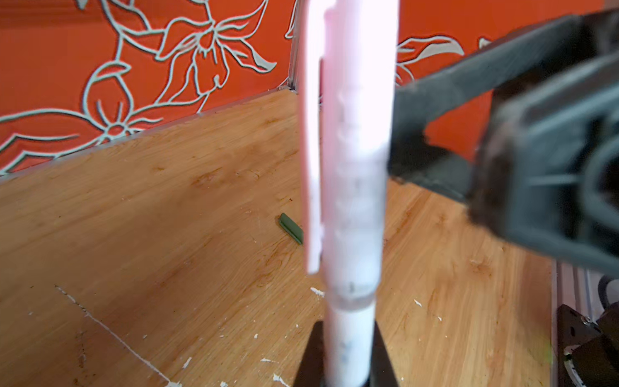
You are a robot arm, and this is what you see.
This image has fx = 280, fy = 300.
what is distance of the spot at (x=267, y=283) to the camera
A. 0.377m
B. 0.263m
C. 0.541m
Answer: A
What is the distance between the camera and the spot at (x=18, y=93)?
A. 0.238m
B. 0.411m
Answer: B
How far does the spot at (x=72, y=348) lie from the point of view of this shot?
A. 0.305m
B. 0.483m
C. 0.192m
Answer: A
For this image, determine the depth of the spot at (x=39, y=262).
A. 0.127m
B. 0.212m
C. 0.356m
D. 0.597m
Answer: C
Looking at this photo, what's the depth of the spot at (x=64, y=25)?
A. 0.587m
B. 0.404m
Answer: B
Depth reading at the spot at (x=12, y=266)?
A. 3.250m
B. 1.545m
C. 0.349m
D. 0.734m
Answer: C
